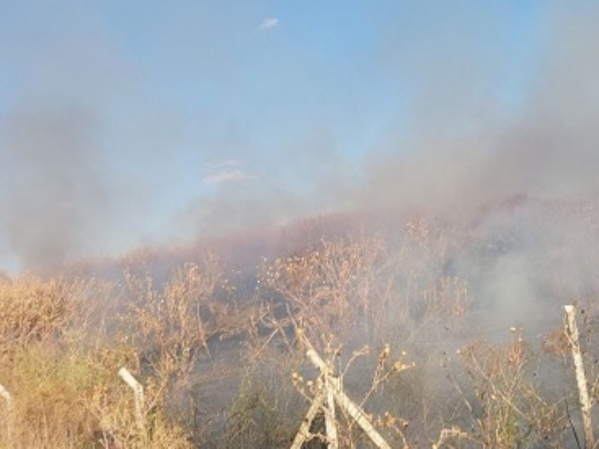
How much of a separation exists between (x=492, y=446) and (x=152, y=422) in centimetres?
434

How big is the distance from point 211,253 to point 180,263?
54.6 inches

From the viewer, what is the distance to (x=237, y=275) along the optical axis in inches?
825

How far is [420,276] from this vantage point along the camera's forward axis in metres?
16.4

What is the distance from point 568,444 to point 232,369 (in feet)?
24.0

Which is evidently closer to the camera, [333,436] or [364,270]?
[333,436]

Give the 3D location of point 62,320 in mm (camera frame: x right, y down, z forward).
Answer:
(-4776, 1969, 15905)

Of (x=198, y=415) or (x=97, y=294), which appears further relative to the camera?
(x=97, y=294)

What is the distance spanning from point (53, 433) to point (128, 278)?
10.0 m

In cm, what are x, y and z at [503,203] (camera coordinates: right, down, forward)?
(566, -58, 1952)

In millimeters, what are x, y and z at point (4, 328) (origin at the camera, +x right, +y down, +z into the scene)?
(-5367, 1919, 14469)

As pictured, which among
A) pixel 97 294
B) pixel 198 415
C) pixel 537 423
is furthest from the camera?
pixel 97 294

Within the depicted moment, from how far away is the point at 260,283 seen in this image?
1819cm

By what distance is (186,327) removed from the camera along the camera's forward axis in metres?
16.5

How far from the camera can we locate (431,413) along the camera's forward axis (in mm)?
8682

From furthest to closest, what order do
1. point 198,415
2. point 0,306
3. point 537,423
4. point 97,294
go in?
point 97,294 → point 0,306 → point 198,415 → point 537,423

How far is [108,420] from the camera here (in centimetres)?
757

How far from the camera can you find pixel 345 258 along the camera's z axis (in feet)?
53.1

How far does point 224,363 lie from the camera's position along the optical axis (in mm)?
14018

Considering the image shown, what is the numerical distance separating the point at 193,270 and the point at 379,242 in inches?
186

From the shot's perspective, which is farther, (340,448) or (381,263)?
(381,263)

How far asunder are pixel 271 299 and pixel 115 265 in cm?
679

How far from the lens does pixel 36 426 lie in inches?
367
